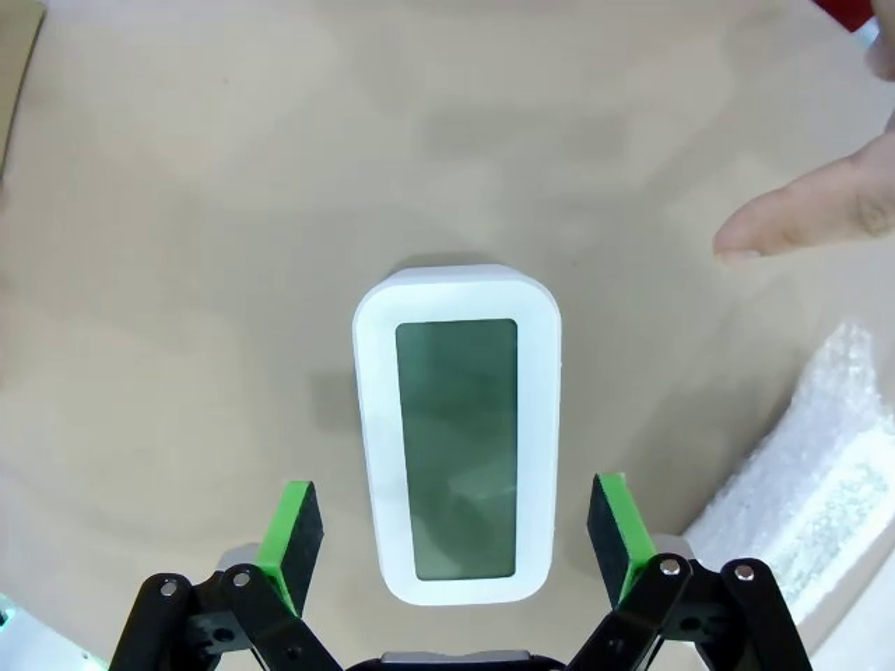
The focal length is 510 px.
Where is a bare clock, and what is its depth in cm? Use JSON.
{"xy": [455, 434], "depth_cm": 17.8}
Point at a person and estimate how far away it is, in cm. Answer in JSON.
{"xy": [825, 217], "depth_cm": 19.5}
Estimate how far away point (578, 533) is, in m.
0.242
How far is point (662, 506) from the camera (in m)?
0.237
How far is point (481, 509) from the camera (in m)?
0.187
